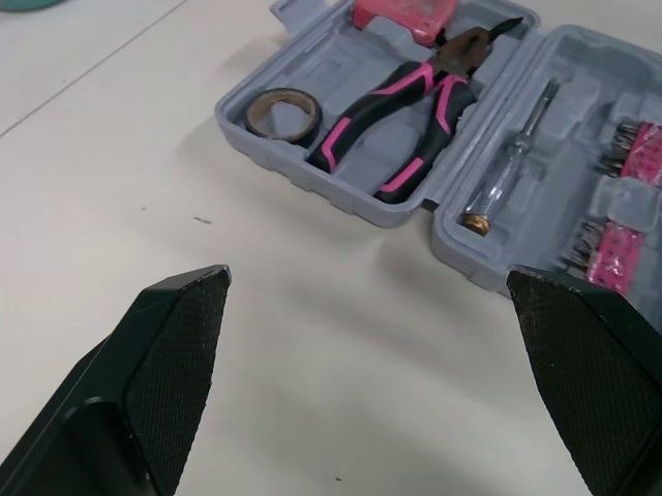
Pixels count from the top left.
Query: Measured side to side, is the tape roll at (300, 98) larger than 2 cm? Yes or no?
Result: Yes.
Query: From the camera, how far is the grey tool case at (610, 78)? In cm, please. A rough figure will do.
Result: ~25 cm.
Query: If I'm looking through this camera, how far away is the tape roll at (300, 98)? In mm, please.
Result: ~232 mm.
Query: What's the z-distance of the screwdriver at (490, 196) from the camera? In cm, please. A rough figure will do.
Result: ~20 cm.
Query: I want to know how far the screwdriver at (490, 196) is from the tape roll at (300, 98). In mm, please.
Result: ~117 mm.
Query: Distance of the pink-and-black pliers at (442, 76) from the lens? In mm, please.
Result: ~244 mm.
